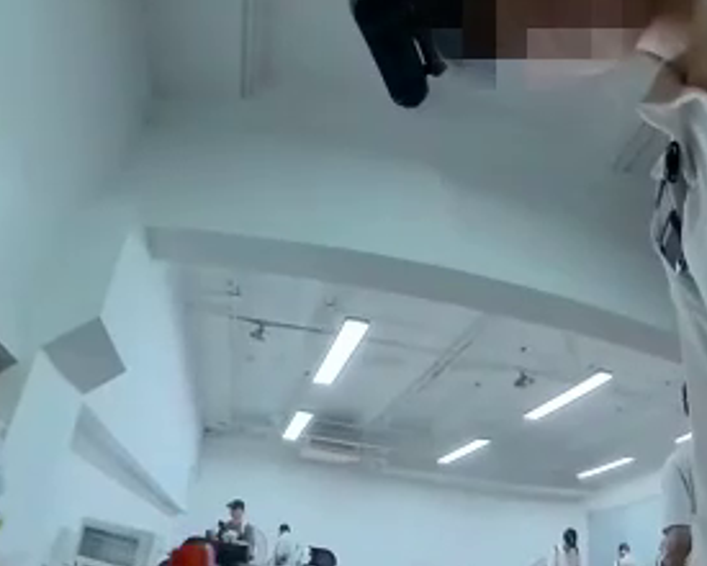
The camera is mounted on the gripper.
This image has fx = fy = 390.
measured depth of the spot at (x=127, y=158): 162cm
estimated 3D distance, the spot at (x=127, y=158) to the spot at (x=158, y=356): 153cm
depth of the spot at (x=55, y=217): 105cm
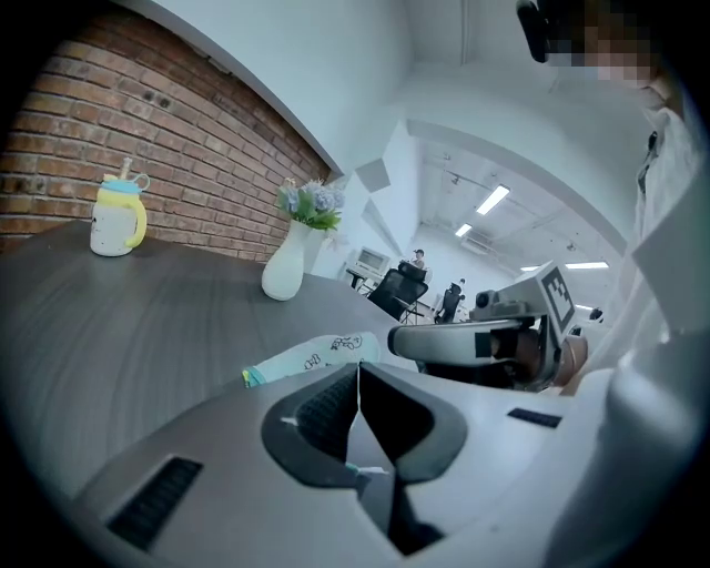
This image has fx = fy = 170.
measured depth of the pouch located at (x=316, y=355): 22cm
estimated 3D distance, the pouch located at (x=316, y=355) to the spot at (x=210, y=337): 16cm
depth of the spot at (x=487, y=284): 466cm
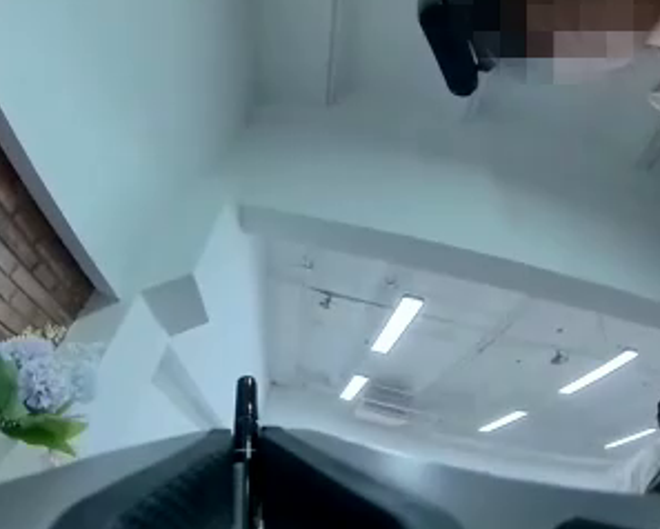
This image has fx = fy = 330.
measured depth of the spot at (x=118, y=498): 5cm
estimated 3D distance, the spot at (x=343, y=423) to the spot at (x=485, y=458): 280cm
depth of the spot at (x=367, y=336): 446cm
